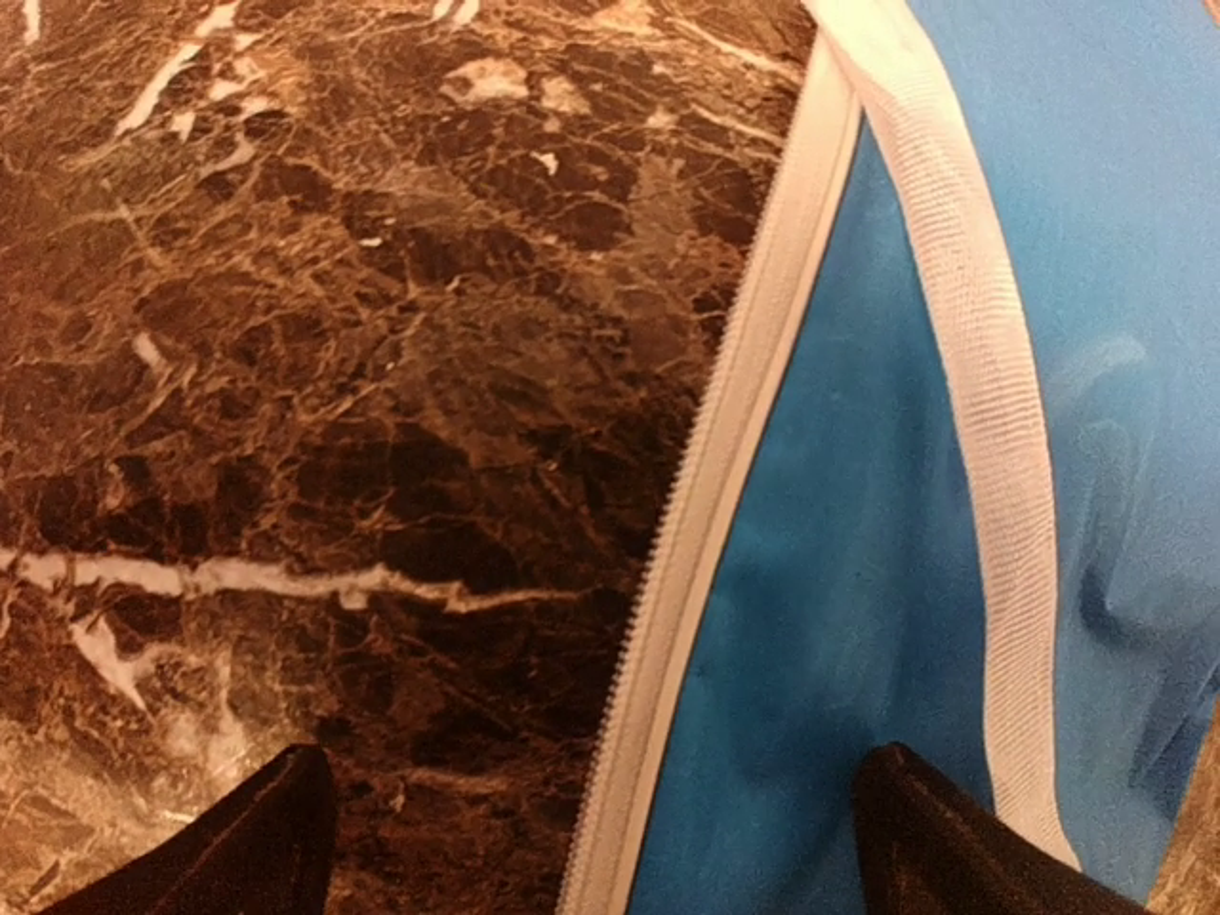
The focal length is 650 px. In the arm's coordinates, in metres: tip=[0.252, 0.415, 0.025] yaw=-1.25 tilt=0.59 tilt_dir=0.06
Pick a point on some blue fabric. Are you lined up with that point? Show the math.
Blue fabric: pixel (841, 633)
Spot straight below the gripper: (585, 770)
Error right in the picture ≈ 0.039 m
Error up in the picture ≈ 0.024 m
Picture right, in the arm's axes = (cos(yaw), sin(yaw)) = (cos(-1.25), sin(-1.25)) = (0.315, -0.949)
Picture up, in the arm's axes = (-sin(yaw), cos(yaw)) = (0.949, 0.315)
Move = error right · picture right + error up · picture up = 0.039 · (0.315, -0.949) + 0.024 · (0.949, 0.315) = (0.035, -0.029) m
New position = tip + move = (0.252, 0.415) + (0.035, -0.029) = (0.287, 0.386) m
Length of the move = √(0.035² + (-0.029)²) = 0.045 m
Lined up (within 0.02 m)? 0.045 ≥ 0.02, so no
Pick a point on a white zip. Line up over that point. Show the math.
White zip: pixel (671, 582)
Spot straight below the gripper: (585, 770)
Error right in the picture ≈ 0.013 m
Error up in the picture ≈ 0.033 m
Picture right, in the arm's axes = (cos(yaw), sin(yaw)) = (cos(-1.25), sin(-1.25)) = (0.315, -0.949)
Picture up, in the arm's axes = (-sin(yaw), cos(yaw)) = (0.949, 0.315)
Move = error right · picture right + error up · picture up = 0.013 · (0.315, -0.949) + 0.033 · (0.949, 0.315) = (0.035, -0.002) m
New position = tip + move = (0.252, 0.415) + (0.035, -0.002) = (0.287, 0.413) m
Length of the move = √(0.035² + (-0.002)²) = 0.035 m
Lined up before the move (within 0.02 m)? 0.035 ≥ 0.02, so no
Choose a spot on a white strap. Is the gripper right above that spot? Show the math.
White strap: pixel (887, 58)
Spot straight below the gripper: (585, 770)
Error right in the picture ≈ 0.064 m
Error up in the picture ≈ 0.138 m
Picture right, in the arm's axes = (cos(yaw), sin(yaw)) = (cos(-1.25), sin(-1.25)) = (0.315, -0.949)
Picture up, in the arm's axes = (-sin(yaw), cos(yaw)) = (0.949, 0.315)
Move = error right · picture right + error up · picture up = 0.064 · (0.315, -0.949) + 0.138 · (0.949, 0.315) = (0.151, -0.017) m
New position = tip + move = (0.252, 0.415) + (0.151, -0.017) = (0.403, 0.398) m
Length of the move = √(0.151² + (-0.017)²) = 0.152 m
Lined up (within 0.02 m)? 0.152 ≥ 0.02, so no
